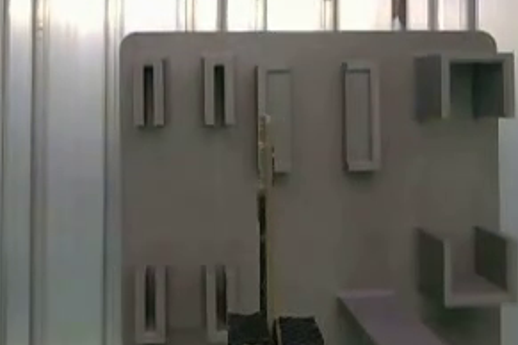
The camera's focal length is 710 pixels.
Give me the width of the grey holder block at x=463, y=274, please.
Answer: Best guess: 49 mm.
